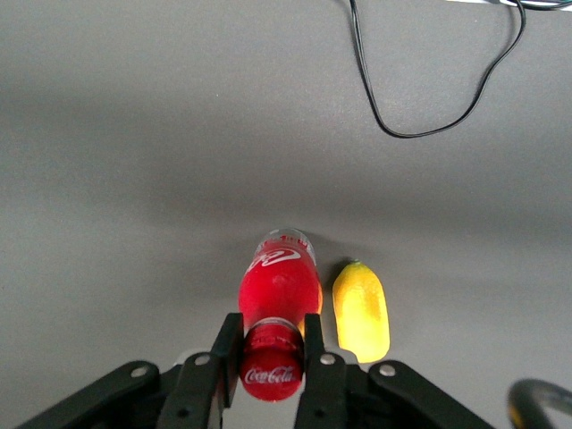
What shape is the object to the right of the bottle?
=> Elongated and rounded, narrower at the far end
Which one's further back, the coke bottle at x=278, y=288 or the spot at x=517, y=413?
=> spot at x=517, y=413
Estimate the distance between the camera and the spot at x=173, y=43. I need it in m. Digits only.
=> 0.292
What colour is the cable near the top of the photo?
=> Black
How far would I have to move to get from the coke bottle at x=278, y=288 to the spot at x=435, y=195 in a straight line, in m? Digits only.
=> 0.189
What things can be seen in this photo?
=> A bottle, a yellow object, a cable and gripper fingers on a grey surface
